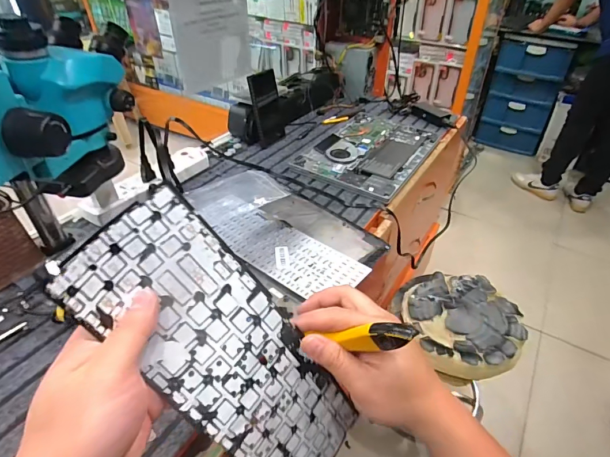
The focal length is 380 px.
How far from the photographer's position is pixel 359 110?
3.628 ft

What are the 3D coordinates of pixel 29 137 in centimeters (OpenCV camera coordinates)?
(-28.2, -9.4, 41.2)

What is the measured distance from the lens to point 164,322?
0.964 feet

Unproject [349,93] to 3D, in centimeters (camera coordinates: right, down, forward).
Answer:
(14.1, -42.4, 118.2)

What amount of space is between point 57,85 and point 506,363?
0.929 m

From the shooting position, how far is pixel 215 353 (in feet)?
0.993

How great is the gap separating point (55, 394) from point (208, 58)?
2.565ft

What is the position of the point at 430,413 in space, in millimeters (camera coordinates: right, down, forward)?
(105, 154, 308)

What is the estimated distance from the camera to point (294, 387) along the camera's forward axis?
34.3cm

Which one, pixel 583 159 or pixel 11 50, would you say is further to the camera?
pixel 583 159

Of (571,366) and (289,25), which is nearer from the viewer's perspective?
(571,366)

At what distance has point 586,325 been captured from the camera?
133.8cm

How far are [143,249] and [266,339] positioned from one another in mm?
122

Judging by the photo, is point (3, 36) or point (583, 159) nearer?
point (3, 36)

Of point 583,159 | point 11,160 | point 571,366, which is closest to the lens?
point 11,160

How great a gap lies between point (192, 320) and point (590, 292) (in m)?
1.648

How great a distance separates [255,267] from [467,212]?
5.643 ft

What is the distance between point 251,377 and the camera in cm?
31.4

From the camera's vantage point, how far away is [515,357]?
2.663 feet

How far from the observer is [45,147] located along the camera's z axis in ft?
1.387

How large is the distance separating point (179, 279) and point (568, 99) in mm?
2793

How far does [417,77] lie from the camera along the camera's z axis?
161.9cm

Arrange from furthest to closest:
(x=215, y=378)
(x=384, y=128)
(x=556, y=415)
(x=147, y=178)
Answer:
(x=556, y=415) → (x=384, y=128) → (x=147, y=178) → (x=215, y=378)
